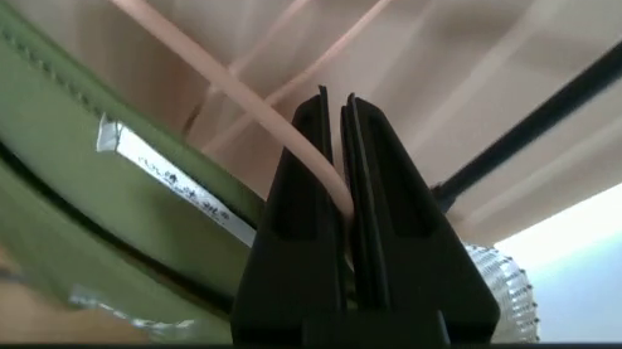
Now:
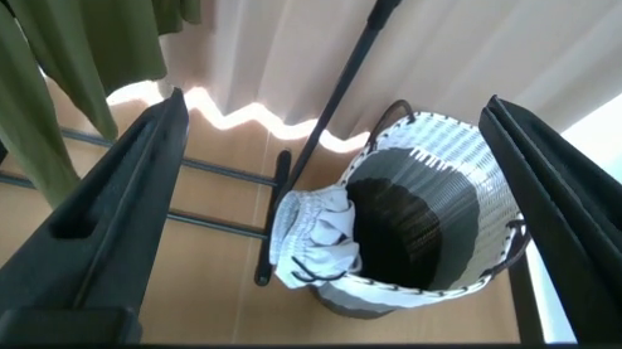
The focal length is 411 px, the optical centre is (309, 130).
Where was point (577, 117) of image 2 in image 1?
[560, 205]
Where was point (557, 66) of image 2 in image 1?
[546, 169]
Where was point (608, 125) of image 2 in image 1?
[594, 218]
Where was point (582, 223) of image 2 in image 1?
on the gripper
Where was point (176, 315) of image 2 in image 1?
out of view
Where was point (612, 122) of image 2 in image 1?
[598, 217]
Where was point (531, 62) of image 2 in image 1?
[522, 167]
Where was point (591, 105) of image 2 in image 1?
[574, 196]
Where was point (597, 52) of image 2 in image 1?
[587, 159]
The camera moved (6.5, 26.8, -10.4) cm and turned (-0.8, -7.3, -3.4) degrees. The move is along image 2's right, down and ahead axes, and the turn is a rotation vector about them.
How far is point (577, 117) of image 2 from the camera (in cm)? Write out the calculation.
In image 1: (560, 205)
Lens distortion: small
Without the rotation = (560, 205) rotated by (0.8, 7.3, 3.4) degrees = (632, 223)
Parallax in y = 223 - 117 = 106 px
Pixels from centre = 223 - 130 = 93 px
Depth = (focal length × move down - pixels from centre × move ahead) / parallax = (411 × 26.8 - 93 × (-10.4)) / 106 = (11014.8 - (-967.2)) / 106 = 11982 / 106 = 113.0 cm
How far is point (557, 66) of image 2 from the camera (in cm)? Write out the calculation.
In image 1: (546, 169)
Lens distortion: small
Without the rotation = (546, 169) rotated by (0.8, 7.3, 3.4) degrees = (618, 183)
Parallax in y = 183 - 66 = 117 px
Pixels from centre = 183 - 130 = 53 px
Depth = (focal length × move down - pixels from centre × move ahead) / parallax = (411 × 26.8 - 53 × (-10.4)) / 117 = (11014.8 - (-551.2)) / 117 = 11566 / 117 = 98.9 cm
